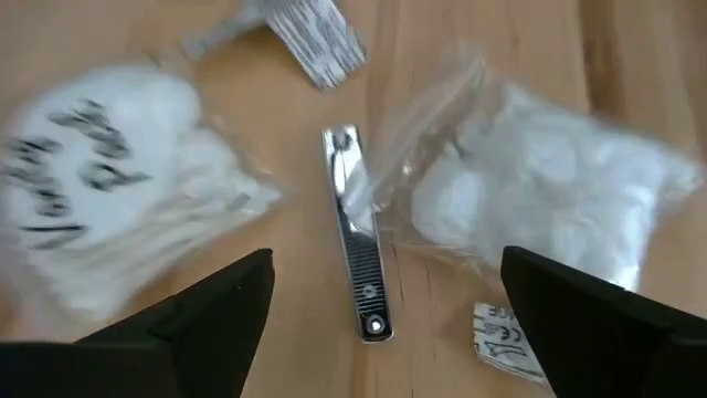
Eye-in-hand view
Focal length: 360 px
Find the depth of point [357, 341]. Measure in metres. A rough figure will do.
0.13 m
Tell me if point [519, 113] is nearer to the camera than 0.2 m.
yes
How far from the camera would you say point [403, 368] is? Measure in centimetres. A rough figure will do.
12 cm
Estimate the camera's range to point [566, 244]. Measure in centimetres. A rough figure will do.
11 cm
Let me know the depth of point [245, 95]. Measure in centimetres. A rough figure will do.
16 cm
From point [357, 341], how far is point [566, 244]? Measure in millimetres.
76 mm
